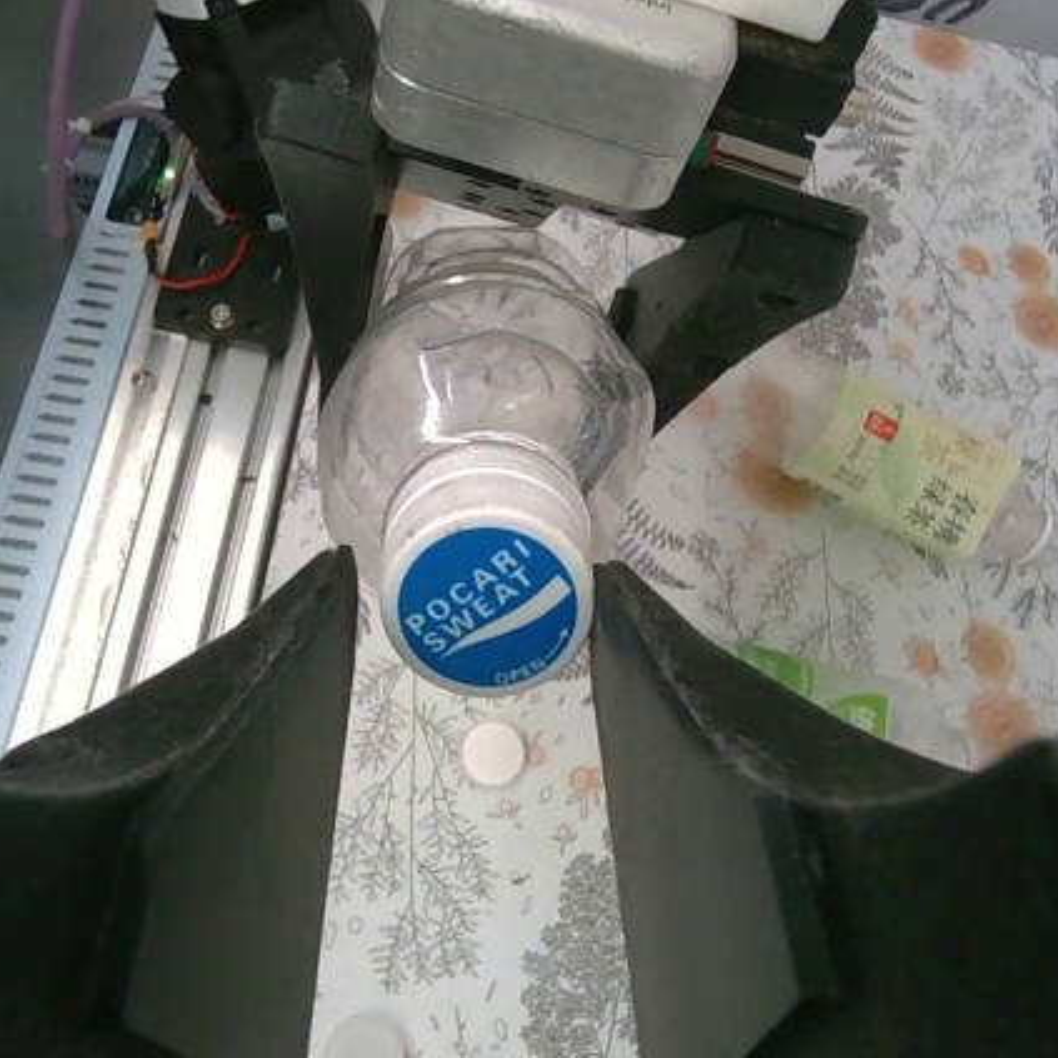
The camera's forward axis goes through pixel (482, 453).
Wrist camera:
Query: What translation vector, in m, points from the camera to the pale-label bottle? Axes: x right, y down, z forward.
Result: (0.210, 0.007, 0.487)
